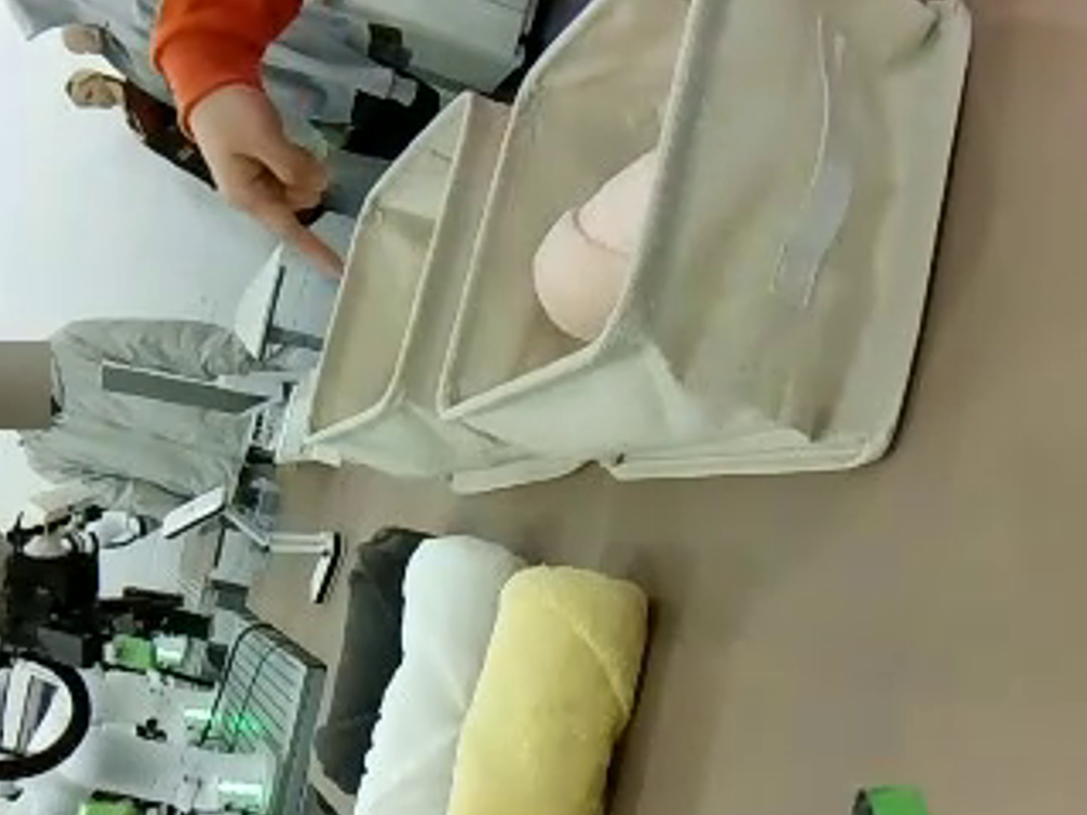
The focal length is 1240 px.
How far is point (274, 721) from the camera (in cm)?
233.3
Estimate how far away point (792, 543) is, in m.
0.538
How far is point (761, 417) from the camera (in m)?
0.473
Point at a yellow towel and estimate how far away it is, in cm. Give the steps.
Location: (560, 680)
Opposite edges: (458, 756), (601, 791)
Span in pixels = sqrt((601 - 458)^2 + (791 - 756)^2) = 147 px
Physical span ≈ 7.6 cm
Distance = focal length * physical span / span in pixels = 1240 * 7.6 / 147 = 64.1 cm
